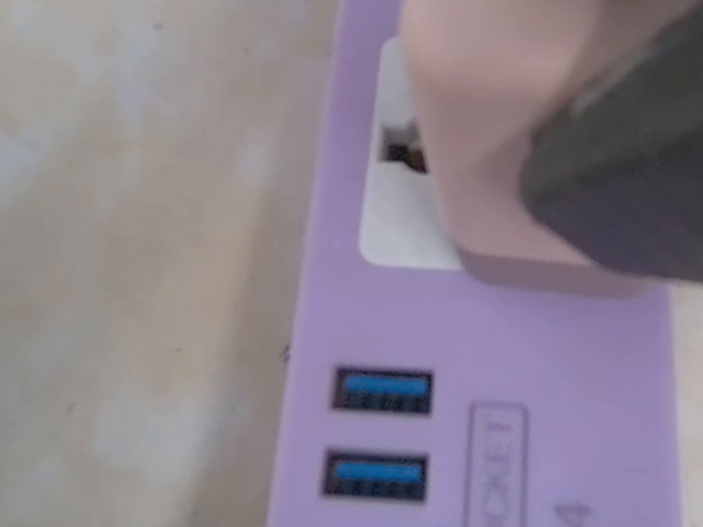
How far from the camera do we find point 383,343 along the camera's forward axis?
84mm

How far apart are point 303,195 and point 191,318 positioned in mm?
25

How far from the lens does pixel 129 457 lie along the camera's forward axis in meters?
0.113

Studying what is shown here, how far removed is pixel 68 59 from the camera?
131mm

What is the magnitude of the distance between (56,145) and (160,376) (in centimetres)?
4.2

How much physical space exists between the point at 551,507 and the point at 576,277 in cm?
2.3

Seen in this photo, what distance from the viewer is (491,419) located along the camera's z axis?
0.080 meters

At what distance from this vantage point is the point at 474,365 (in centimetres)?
8.2

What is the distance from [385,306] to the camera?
0.085 meters

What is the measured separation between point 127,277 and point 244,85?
0.119 feet

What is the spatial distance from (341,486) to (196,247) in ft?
0.173

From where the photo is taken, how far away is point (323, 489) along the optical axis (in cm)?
8.2

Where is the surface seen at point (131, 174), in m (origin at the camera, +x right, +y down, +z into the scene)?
(-0.036, -0.015, 0.125)

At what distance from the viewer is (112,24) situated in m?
0.133

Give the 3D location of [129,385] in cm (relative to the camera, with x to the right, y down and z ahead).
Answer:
(-3.3, 1.6, 11.6)

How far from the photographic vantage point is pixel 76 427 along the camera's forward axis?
0.378ft

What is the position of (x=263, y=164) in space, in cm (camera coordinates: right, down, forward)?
(-1.4, -1.6, 12.4)
